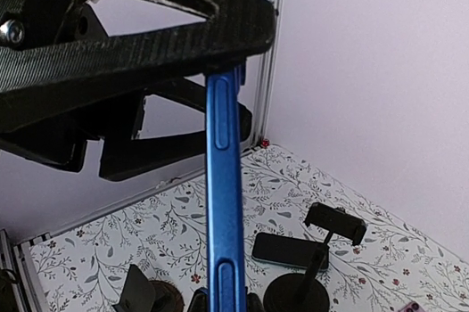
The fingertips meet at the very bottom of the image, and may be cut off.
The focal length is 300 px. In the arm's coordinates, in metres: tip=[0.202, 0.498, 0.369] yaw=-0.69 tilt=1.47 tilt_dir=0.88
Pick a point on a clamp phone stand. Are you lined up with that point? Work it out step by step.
Clamp phone stand: at (296, 299)
Spot straight below the gripper: (227, 306)
Offset right in the image ≈ 0.132 m
Offset up in the image ≈ 0.201 m
Image right, in the arm's axes = (cos(yaw), sin(yaw)) = (cos(-0.69), sin(-0.69)) = (0.771, -0.637)
Image up, in the arm's axes = (-sin(yaw), cos(yaw)) = (0.637, 0.771)
Move = offset right × image right + offset up × image up = 0.132 × (0.771, -0.637) + 0.201 × (0.637, 0.771) = (0.230, 0.071) m
Goal = tip + move = (0.202, 0.498) + (0.230, 0.071) = (0.432, 0.569) m
Distance to move = √(0.230² + 0.071²) = 0.241 m
Lined up (within 0.02 m)? 0.241 ≥ 0.02, so no
